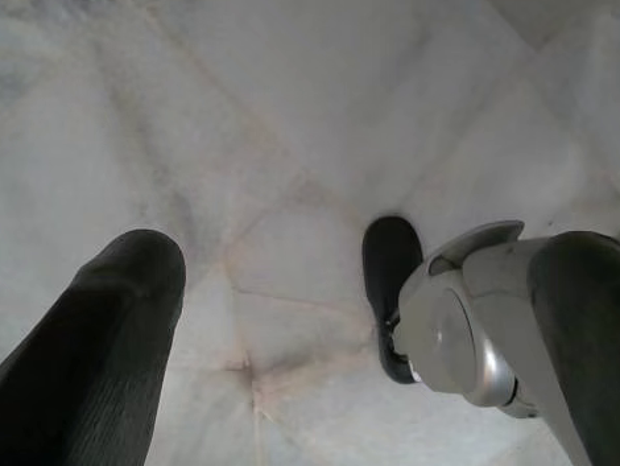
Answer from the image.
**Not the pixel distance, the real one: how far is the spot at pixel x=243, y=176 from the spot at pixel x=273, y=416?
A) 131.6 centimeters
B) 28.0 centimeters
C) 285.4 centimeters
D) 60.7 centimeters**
B

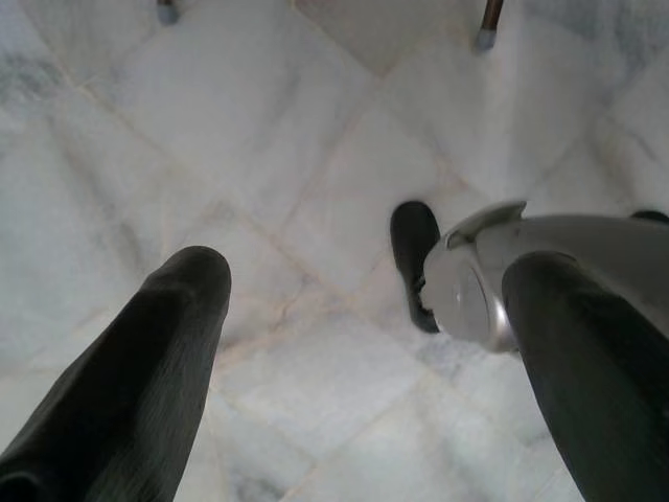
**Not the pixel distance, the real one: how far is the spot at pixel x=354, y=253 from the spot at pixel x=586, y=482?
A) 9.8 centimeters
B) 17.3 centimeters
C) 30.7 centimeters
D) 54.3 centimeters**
D

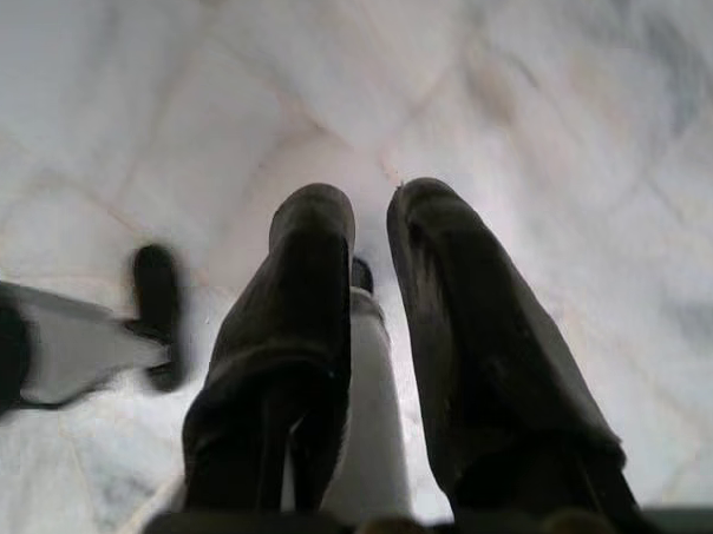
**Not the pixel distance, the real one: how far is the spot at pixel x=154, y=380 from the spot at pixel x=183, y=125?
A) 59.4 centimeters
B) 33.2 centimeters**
B

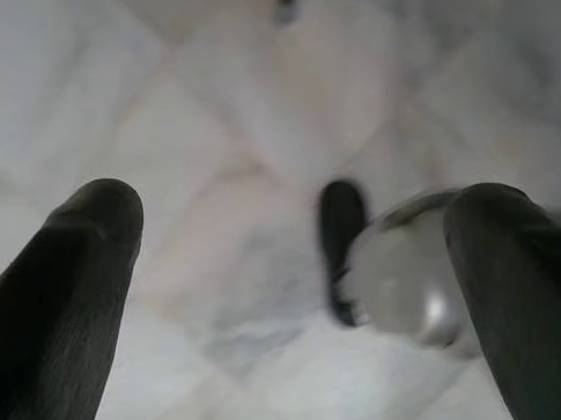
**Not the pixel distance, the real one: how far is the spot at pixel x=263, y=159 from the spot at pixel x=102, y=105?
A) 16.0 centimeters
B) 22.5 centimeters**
B

